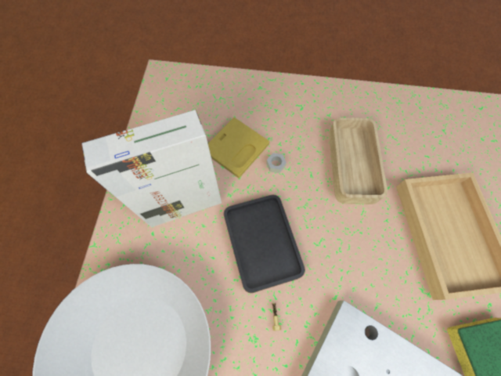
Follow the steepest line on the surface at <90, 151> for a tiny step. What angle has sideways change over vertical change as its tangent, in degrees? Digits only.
90
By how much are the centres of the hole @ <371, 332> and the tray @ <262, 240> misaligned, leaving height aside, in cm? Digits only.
16.6
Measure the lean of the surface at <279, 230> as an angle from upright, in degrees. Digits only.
90
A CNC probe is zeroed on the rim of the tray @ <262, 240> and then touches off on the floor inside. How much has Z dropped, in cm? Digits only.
1.1
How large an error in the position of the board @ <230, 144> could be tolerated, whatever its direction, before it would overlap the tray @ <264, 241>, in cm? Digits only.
4.3
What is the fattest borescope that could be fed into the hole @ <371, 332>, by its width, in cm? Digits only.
1.6
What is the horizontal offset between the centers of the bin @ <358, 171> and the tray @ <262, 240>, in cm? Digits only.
18.7
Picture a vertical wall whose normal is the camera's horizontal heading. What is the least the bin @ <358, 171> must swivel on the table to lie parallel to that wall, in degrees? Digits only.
89
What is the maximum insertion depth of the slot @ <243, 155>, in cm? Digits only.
0.5
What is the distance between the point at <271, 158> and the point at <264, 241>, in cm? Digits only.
12.4
